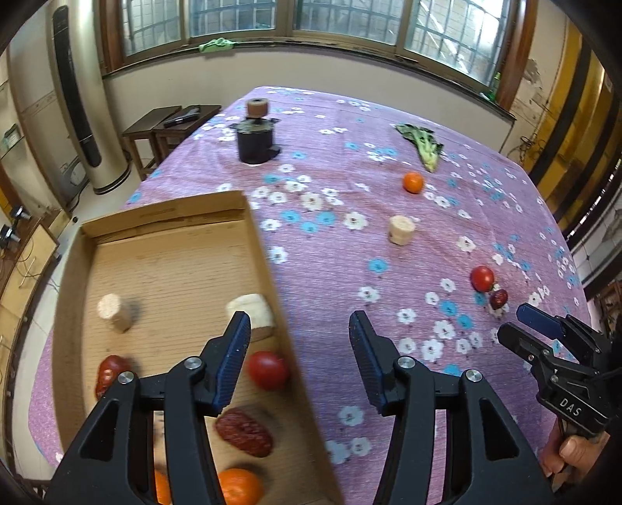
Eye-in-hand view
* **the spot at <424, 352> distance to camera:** 18.9 cm
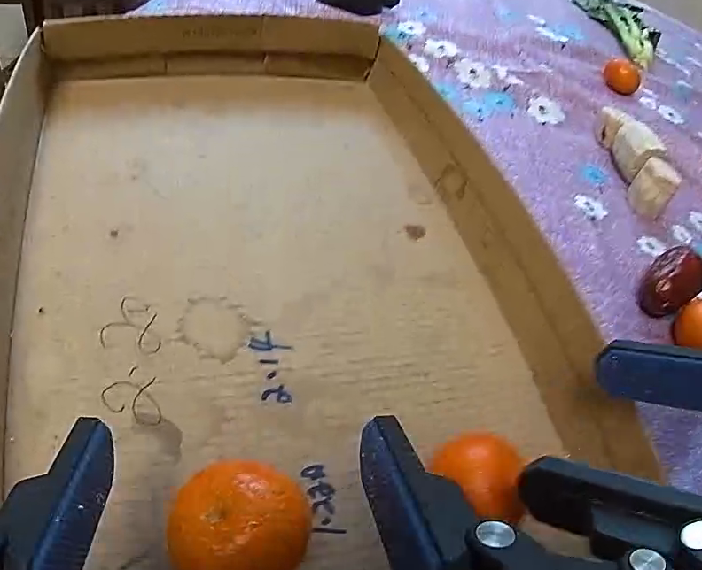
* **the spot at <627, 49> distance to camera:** 48.2 cm
